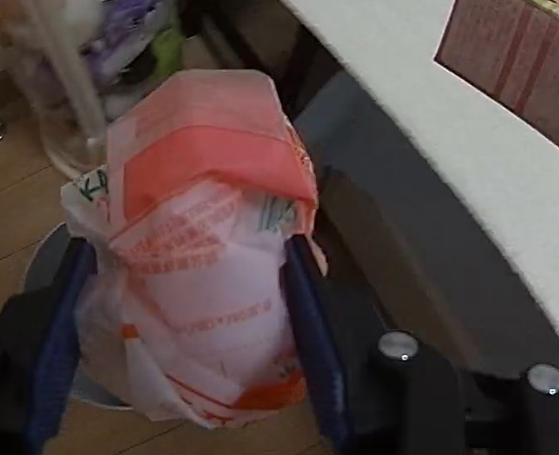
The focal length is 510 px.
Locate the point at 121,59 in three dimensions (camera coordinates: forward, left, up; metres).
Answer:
(0.578, 0.192, 0.203)

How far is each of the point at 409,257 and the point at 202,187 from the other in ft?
1.508

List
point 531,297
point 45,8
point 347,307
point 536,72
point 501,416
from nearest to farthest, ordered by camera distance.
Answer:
point 501,416, point 347,307, point 536,72, point 531,297, point 45,8

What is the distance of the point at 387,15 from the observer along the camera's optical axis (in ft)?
1.181

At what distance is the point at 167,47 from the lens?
658 mm

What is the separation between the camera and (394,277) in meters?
0.598

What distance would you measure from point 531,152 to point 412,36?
0.123 metres

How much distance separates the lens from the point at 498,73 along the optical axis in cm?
15.1

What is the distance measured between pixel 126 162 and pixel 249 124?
0.092 ft

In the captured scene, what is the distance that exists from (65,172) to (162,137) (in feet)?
2.624

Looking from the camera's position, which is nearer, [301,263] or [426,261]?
[301,263]

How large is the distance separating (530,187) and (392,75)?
0.408ft

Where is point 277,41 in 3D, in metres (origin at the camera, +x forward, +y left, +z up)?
(0.963, -0.001, 0.364)

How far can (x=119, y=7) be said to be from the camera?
51.5 cm

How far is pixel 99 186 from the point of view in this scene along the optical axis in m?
0.120

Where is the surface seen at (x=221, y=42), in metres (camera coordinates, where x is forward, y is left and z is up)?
(0.945, 0.109, 0.358)

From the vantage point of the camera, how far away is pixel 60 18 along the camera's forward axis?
0.460m

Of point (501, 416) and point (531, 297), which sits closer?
point (501, 416)

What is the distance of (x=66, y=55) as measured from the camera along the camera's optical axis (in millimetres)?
511

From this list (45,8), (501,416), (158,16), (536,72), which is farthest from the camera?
(158,16)

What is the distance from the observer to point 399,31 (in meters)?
0.355

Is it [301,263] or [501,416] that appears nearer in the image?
[501,416]
